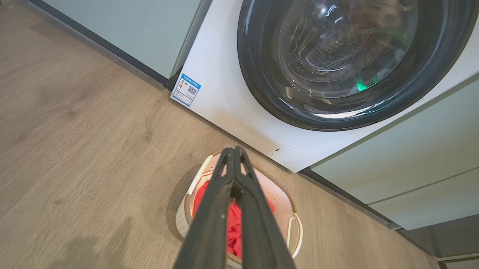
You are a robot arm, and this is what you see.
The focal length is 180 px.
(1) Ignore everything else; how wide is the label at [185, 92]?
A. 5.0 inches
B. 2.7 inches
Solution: B
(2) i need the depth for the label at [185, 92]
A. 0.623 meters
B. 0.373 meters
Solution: A
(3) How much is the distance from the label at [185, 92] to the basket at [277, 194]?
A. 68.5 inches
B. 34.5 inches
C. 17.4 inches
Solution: C
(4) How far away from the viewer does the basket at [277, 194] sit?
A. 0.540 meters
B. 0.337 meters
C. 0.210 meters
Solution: A
